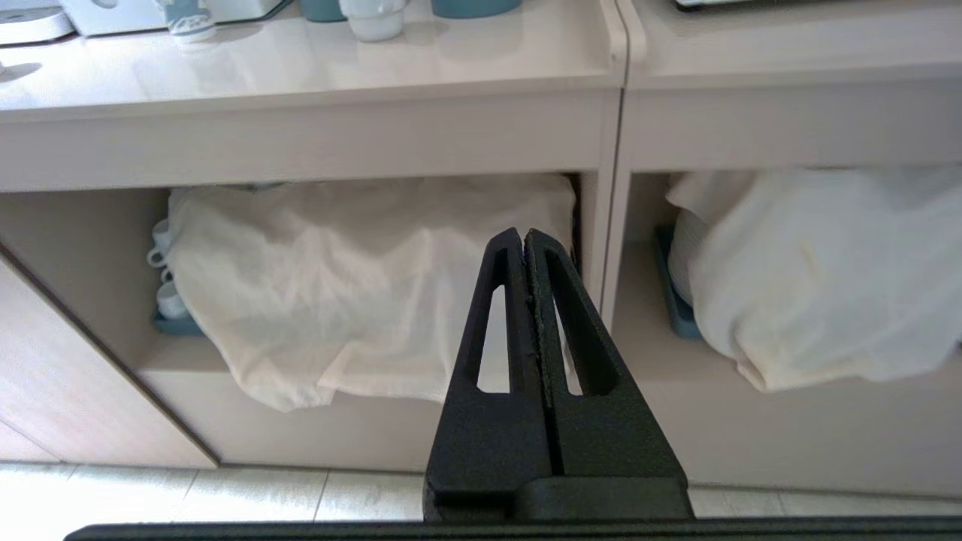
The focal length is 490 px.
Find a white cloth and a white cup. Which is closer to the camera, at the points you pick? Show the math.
White cloth: pixel (325, 269), depth: about 78.7 cm
White cup: pixel (171, 306), depth: about 90.1 cm
Comparison: 78.7 < 90.1
Answer: white cloth
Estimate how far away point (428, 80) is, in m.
0.47
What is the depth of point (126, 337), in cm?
86.7
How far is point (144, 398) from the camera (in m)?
0.91
